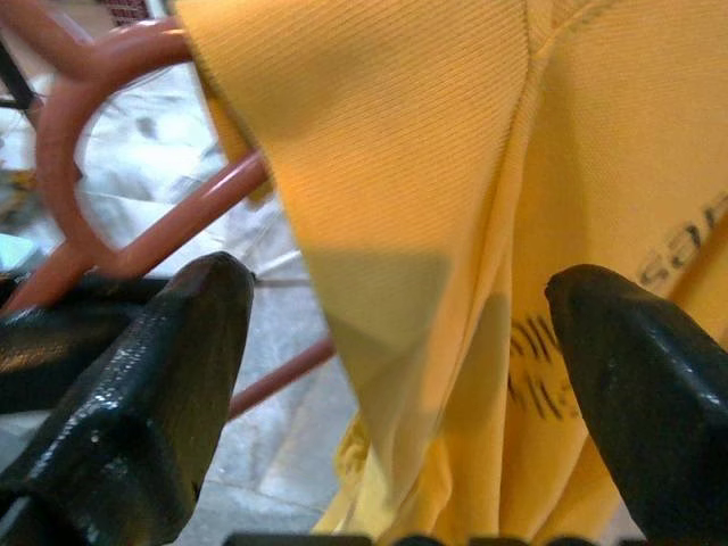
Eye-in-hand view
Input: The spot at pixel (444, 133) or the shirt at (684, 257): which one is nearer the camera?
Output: The spot at pixel (444, 133) is closer to the camera.
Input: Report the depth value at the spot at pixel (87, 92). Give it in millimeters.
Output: I'd say 89 mm.
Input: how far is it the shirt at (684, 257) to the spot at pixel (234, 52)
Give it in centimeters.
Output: About 14.4 cm.
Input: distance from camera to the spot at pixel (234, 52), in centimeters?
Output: About 7.3 cm from the camera.
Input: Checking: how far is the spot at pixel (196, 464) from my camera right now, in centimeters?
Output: I'd say 7.2 cm.
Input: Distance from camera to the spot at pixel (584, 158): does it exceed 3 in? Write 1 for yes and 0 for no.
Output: 1
